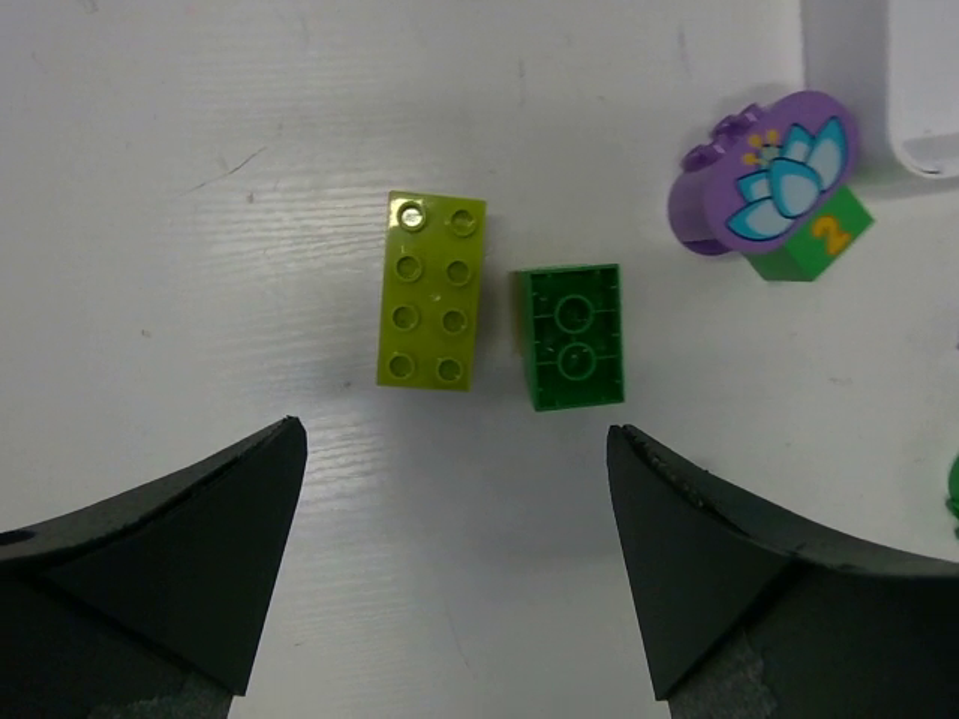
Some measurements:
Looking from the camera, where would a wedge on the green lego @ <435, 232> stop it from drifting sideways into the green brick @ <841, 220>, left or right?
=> Right.
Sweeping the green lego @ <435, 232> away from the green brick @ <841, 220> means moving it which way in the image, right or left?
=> Left.
